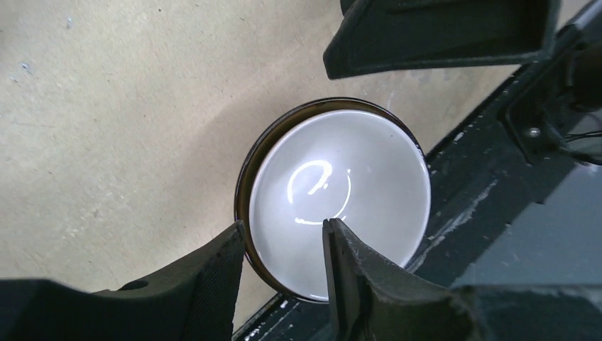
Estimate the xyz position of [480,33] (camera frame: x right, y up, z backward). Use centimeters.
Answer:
(6.4, 5.1, -11.0)

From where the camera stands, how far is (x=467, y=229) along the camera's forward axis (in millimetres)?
291

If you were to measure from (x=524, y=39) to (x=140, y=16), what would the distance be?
0.707ft

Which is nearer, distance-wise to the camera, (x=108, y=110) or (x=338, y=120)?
(x=338, y=120)

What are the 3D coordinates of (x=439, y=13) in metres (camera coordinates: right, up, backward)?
(0.048, 0.058, -0.109)

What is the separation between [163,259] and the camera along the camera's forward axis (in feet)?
0.732

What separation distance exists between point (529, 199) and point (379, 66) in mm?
278

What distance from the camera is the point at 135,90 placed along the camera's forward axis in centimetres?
20.4

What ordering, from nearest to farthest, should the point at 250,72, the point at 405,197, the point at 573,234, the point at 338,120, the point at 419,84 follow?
the point at 338,120, the point at 405,197, the point at 250,72, the point at 419,84, the point at 573,234

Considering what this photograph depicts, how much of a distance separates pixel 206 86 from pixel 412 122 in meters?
0.173

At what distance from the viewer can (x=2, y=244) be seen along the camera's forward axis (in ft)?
0.635

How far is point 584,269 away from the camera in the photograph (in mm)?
339

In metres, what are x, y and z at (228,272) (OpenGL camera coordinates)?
(-0.028, -0.036, -0.110)

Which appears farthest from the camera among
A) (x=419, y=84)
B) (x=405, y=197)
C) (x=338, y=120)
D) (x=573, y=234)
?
(x=573, y=234)

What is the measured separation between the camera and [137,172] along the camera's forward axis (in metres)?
0.211

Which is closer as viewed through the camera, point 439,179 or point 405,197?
point 405,197

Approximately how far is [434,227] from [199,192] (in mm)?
209

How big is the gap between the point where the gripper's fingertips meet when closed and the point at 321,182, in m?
0.067

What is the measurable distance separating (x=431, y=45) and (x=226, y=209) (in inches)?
6.90

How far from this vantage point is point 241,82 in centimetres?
22.3

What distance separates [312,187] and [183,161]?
9.4cm

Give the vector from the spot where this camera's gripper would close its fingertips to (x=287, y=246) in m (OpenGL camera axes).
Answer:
(-0.003, -0.021, -0.042)

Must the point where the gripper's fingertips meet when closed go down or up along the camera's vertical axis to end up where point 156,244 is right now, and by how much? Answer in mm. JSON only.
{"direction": "down", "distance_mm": 26}

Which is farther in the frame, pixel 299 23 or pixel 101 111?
pixel 299 23

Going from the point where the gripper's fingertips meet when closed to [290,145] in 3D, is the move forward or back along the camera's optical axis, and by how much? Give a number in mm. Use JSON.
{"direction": "forward", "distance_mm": 27}

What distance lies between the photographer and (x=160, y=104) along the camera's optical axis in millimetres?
210

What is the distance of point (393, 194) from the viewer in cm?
20.1
